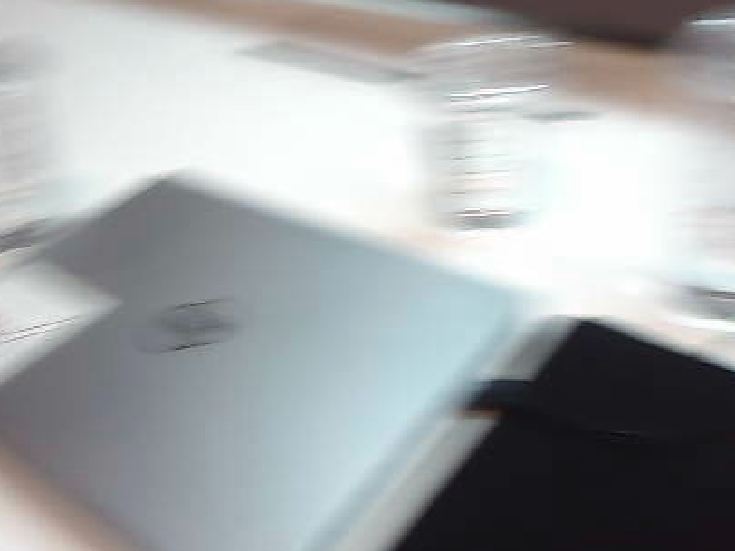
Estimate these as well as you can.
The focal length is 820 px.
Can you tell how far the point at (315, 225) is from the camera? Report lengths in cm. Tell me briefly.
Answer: 53.8 centimetres, roughly.
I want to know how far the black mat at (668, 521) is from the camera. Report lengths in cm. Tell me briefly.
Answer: Approximately 35.0 centimetres.
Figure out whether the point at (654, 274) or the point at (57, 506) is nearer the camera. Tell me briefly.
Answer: The point at (57, 506), by the look of it.
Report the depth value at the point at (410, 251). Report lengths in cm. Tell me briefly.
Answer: 50.4 centimetres.
